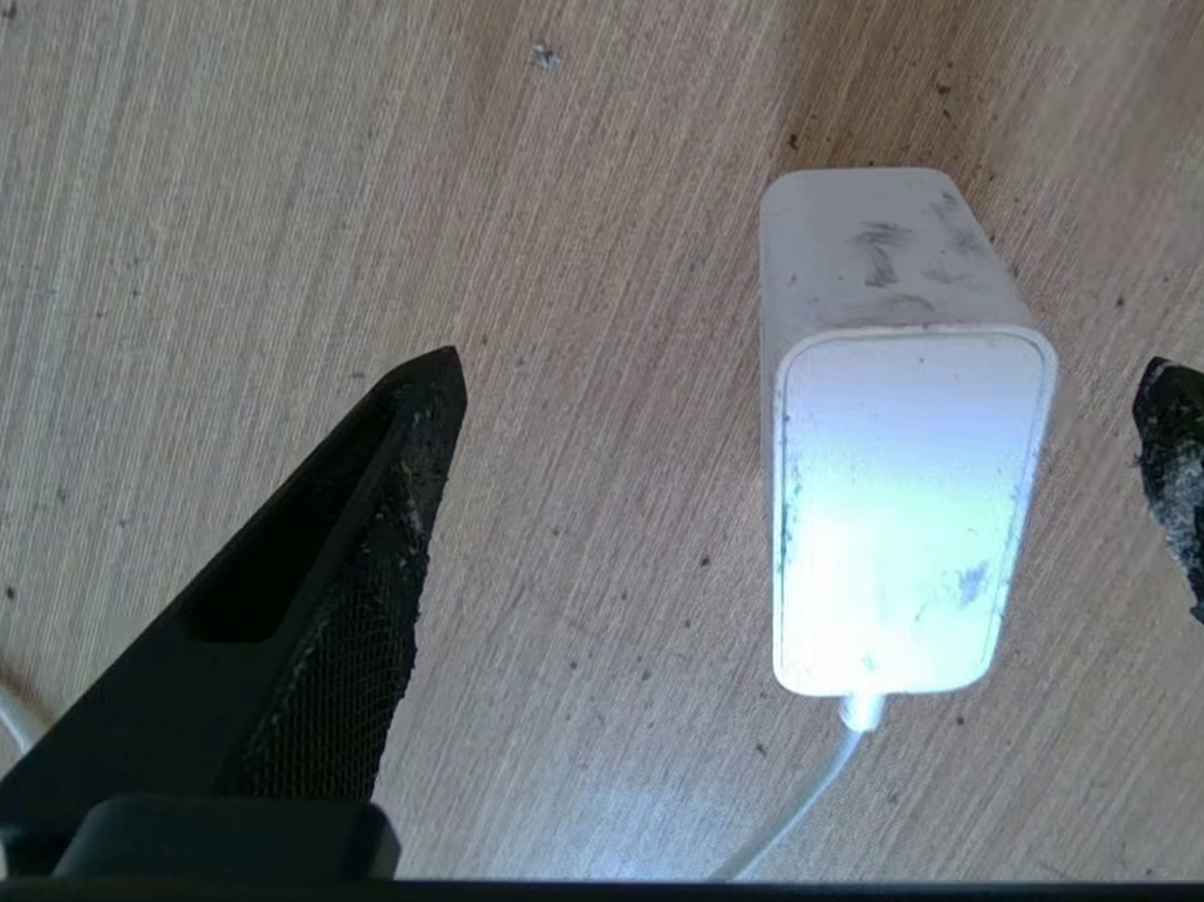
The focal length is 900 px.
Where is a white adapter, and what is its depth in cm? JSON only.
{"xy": [906, 348], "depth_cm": 9.0}
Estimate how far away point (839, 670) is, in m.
0.111
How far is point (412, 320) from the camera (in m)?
0.142
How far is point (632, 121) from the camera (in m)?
0.133
